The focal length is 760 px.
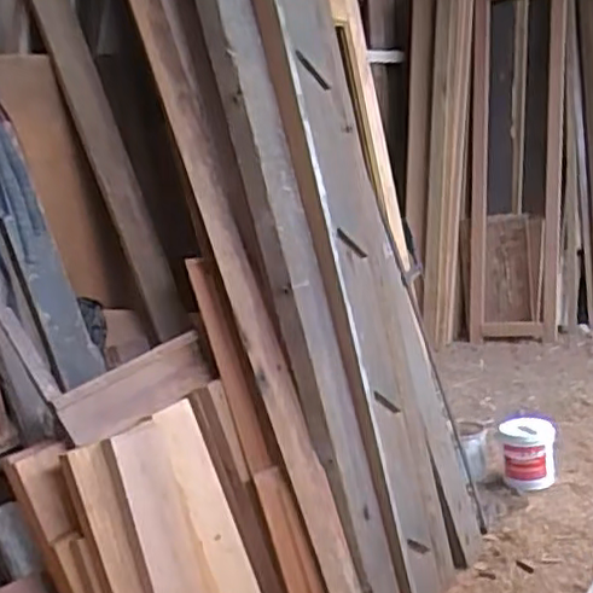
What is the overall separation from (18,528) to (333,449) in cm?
69.1

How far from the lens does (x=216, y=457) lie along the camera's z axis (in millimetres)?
1618

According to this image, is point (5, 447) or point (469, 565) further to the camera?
point (469, 565)

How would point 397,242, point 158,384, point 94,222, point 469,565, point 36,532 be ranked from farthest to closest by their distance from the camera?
point 397,242
point 469,565
point 94,222
point 158,384
point 36,532

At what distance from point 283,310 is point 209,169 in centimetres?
35.2

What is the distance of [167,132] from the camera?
1.54m

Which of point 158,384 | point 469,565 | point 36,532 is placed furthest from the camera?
point 469,565

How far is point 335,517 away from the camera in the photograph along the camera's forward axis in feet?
5.49

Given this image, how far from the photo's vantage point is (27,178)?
1452mm

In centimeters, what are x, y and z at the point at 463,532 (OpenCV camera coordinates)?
(49.3, 69.7, 218.4)

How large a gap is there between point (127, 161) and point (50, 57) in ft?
0.83

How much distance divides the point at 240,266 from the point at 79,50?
1.764ft

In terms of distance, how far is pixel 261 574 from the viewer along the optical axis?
5.395 feet

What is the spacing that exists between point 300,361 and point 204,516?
425 mm

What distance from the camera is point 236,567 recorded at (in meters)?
1.58

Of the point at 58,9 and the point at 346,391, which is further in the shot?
the point at 346,391

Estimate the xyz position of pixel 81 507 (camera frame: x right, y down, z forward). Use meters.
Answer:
(-0.379, 0.373, 1.318)

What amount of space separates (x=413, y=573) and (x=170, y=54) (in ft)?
4.50

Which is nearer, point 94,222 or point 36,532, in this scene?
point 36,532

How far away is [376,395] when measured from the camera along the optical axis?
1.89 metres

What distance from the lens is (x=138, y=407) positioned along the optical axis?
59.54 inches

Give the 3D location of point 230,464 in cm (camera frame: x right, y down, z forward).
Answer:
(-14.5, 36.6, 162.9)

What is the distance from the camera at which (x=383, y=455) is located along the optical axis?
6.222ft
